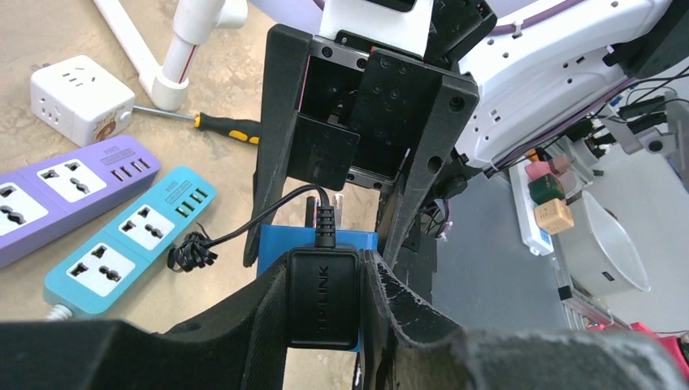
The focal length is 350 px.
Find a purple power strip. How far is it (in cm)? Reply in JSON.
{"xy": [57, 187], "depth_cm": 26.7}
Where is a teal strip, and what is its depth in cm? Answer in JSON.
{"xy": [130, 244], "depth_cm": 29.5}
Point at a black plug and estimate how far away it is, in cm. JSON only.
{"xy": [323, 296], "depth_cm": 11.7}
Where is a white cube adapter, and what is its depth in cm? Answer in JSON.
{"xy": [81, 97], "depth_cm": 30.4}
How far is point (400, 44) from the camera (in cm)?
18.9
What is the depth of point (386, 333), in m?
0.077
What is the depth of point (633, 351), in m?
0.033
